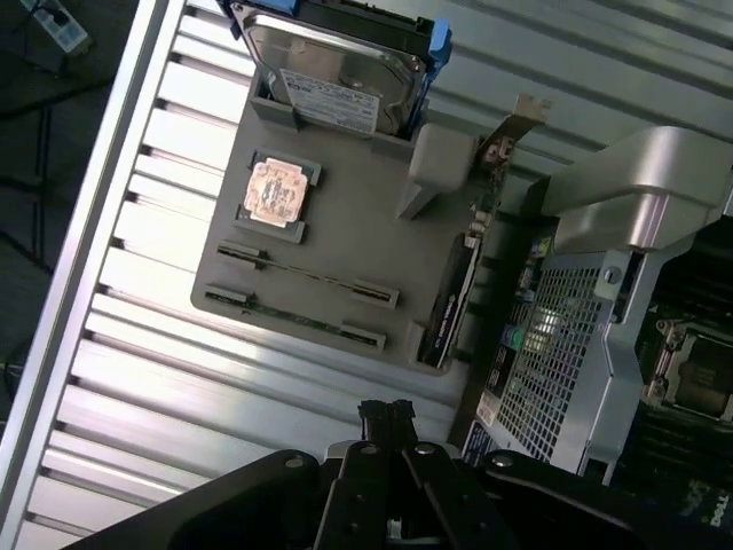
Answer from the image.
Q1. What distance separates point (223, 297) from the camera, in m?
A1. 0.34 metres

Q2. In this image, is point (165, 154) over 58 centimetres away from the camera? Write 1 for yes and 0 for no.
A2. 0

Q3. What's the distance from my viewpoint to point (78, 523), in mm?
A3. 375 millimetres

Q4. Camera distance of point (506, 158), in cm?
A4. 29 centimetres

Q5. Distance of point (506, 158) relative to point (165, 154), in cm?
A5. 27 centimetres

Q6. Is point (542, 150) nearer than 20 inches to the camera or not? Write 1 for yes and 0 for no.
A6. 1

